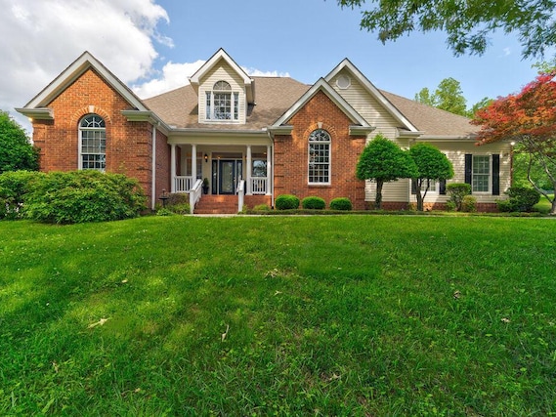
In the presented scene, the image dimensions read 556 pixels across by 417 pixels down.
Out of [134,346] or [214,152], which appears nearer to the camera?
[134,346]

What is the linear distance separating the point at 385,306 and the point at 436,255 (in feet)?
7.07

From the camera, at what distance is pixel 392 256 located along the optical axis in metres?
4.73

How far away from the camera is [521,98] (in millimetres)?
13376

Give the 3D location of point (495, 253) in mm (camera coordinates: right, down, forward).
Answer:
(3623, 748, 4836)

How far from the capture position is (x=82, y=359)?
7.71 feet

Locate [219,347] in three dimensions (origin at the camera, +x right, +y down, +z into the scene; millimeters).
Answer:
(-538, 1264, 2550)

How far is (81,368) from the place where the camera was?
2.27 m

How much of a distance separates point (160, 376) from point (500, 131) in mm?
17249

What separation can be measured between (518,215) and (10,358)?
16.5m

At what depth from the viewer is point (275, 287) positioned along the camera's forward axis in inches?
143

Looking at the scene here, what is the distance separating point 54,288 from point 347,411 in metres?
3.79

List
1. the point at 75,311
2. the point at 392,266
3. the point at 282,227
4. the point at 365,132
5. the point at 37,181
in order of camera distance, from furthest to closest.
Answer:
the point at 365,132
the point at 37,181
the point at 282,227
the point at 392,266
the point at 75,311

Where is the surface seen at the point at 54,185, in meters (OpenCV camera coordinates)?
(-7.15, -0.75, 8.72)

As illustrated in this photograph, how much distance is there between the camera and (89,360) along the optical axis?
2.35 m

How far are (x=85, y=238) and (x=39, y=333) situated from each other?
3825 millimetres

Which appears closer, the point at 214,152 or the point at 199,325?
the point at 199,325

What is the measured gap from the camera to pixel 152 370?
226cm

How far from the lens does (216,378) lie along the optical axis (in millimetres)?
2197

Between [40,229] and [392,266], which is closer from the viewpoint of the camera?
[392,266]

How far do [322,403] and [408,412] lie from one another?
1.95 feet

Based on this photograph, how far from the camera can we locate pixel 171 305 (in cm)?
317

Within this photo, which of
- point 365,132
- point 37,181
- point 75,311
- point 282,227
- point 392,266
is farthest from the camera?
point 365,132
